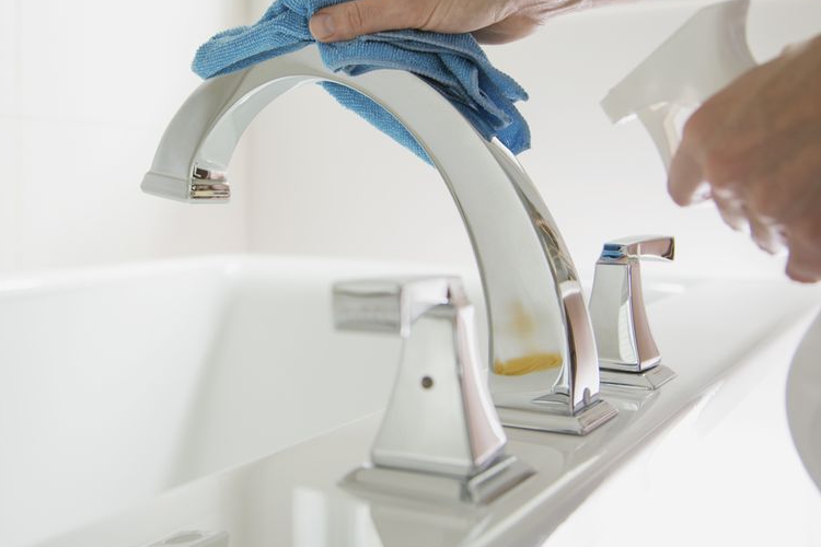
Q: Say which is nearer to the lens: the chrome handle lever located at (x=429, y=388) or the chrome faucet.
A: The chrome handle lever.
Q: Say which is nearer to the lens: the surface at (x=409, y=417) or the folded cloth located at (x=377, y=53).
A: The surface at (x=409, y=417).
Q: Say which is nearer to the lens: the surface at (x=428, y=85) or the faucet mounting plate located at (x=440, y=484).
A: The faucet mounting plate located at (x=440, y=484).
